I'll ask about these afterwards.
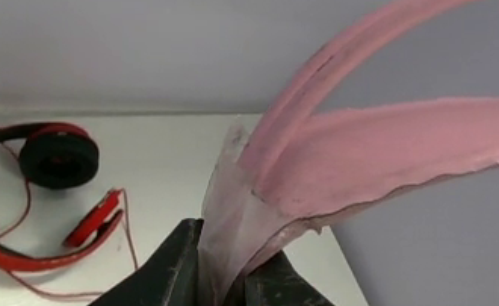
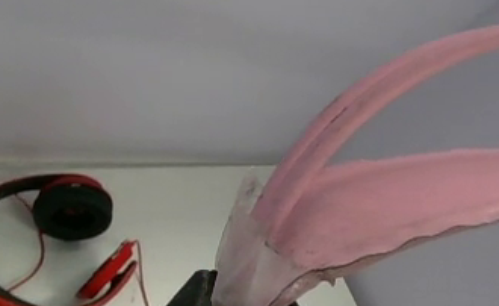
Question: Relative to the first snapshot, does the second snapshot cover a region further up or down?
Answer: up

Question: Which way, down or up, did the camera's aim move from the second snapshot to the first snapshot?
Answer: down

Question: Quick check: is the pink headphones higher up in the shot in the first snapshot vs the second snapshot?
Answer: yes

